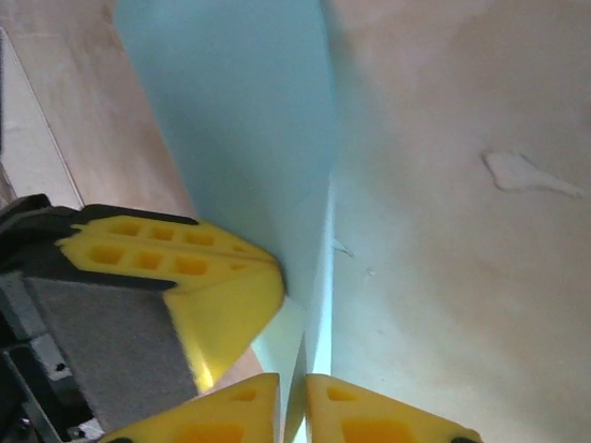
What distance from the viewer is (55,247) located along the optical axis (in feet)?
0.391

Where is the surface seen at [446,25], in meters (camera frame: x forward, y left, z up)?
(0.075, -0.027, 0.034)

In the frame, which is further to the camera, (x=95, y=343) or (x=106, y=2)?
(x=106, y=2)

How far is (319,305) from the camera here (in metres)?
0.126

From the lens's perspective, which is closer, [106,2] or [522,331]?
[522,331]

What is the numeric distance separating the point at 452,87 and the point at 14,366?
129 mm

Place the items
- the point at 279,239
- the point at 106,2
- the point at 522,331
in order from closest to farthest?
the point at 522,331
the point at 279,239
the point at 106,2

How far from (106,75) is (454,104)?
176mm

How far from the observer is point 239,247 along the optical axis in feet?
0.455

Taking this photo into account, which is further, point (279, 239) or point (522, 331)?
point (279, 239)

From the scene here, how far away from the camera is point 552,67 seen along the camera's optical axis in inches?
2.55

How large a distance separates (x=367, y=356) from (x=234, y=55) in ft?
0.307

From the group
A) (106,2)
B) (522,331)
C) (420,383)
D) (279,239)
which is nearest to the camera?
(522,331)

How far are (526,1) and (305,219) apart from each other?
72 millimetres

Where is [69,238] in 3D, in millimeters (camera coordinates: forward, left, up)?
(124, 67, -5)

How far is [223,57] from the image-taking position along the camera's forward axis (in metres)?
0.125

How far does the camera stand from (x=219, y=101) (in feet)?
0.440

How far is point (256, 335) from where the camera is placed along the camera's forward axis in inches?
5.05

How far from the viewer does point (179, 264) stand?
124mm

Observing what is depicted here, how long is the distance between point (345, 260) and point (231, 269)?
0.035m

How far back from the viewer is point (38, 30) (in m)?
0.261

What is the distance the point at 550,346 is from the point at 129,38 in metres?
0.174

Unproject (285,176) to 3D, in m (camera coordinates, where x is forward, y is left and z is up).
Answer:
(0.121, 0.003, 0.013)
